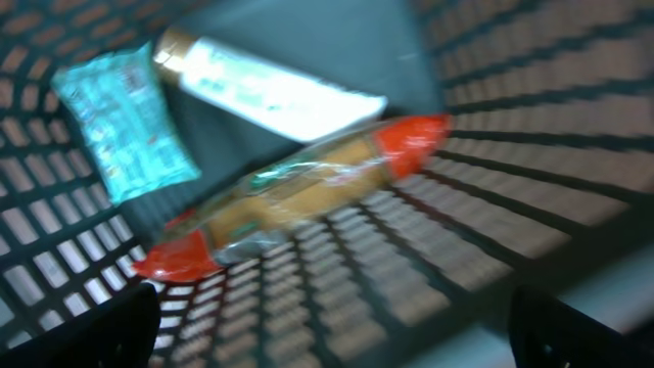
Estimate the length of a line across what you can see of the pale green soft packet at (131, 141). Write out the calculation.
Actual size ≈ 12.6 cm
Endpoints: (99, 57), (150, 190)
Size in the image = √((150 - 99)² + (190 - 57)²) = 142 px
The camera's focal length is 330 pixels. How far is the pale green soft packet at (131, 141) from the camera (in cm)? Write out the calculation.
Depth = focal length · actual size / size in the image = 330 · 12.6 / 142 = 29.3 cm
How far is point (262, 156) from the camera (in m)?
0.356
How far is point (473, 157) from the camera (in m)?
0.282
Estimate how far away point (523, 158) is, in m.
0.236
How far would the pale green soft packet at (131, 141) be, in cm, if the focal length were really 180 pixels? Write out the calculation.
Depth = focal length · actual size / size in the image = 180 · 12.6 / 142 = 16.0 cm
